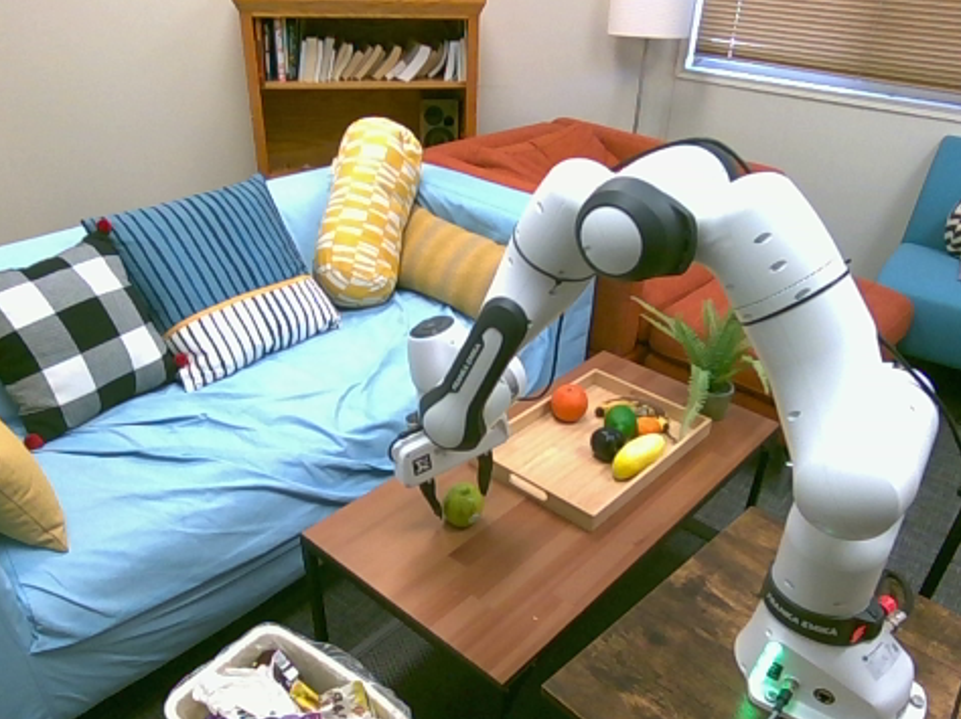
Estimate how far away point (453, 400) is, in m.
1.053
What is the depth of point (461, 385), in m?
1.036
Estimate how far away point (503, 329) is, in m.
0.969
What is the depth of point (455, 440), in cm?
108.0
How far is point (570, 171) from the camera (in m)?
0.877
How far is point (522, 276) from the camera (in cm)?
95.2
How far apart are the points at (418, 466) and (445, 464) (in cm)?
4.8
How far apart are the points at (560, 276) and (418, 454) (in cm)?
41.3
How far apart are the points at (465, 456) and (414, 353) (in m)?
0.219
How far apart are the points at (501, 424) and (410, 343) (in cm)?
22.8
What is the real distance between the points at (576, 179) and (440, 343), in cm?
33.8
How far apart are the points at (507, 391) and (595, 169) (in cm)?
34.1
